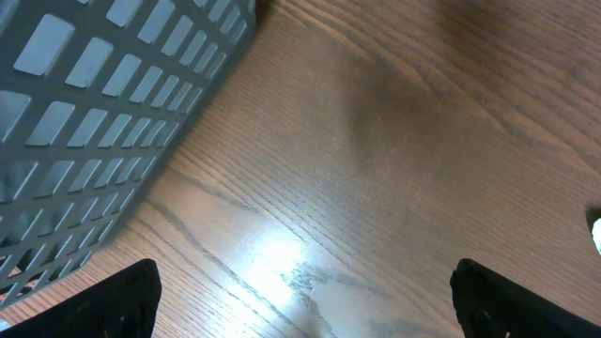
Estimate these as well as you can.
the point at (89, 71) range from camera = 0.15 m
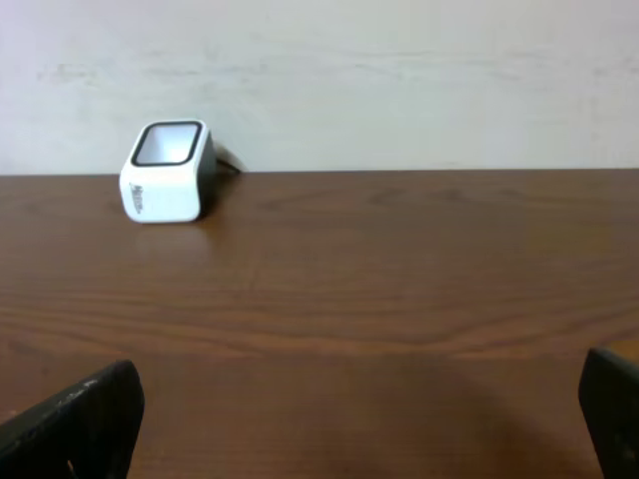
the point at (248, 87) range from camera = 0.57 m
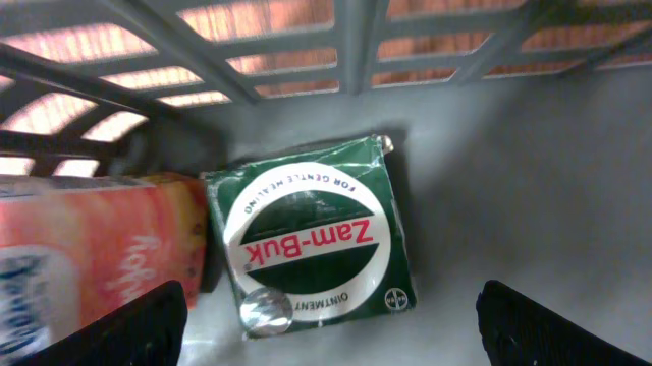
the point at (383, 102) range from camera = 0.13 m
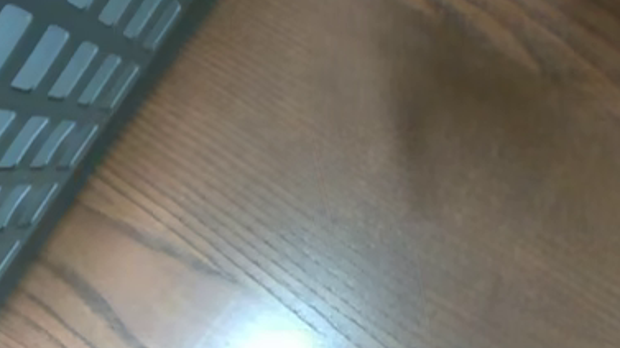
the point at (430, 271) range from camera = 0.28 m
